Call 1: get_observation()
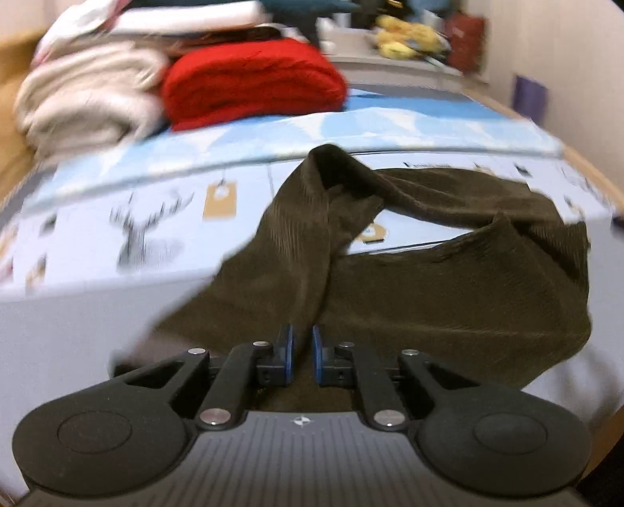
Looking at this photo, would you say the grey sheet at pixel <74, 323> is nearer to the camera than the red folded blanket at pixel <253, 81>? Yes
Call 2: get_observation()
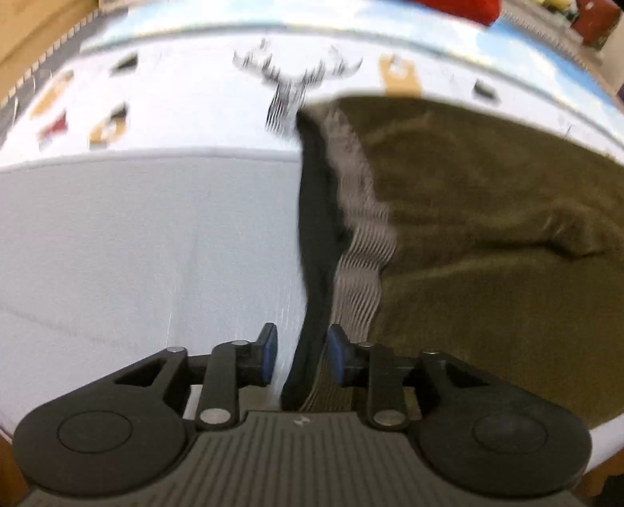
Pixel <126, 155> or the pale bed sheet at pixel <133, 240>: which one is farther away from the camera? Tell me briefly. The more distant is pixel <126, 155>.
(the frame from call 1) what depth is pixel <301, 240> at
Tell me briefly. Approximately 36.6 centimetres.
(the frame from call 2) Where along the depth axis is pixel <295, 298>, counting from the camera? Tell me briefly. 22.7 centimetres or so.
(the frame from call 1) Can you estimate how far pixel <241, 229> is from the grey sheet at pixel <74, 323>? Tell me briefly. Around 30.9 centimetres, point to point.
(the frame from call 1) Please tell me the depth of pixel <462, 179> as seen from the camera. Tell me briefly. Pixel <462, 179> sits about 56.3 centimetres away.
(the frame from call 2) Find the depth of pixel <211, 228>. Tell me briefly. Estimated at 24.5 centimetres.
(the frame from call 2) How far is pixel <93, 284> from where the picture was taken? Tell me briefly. Depth: 21.5 centimetres.
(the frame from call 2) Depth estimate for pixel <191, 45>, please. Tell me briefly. 37.5 centimetres.
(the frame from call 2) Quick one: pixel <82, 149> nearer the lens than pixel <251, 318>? No
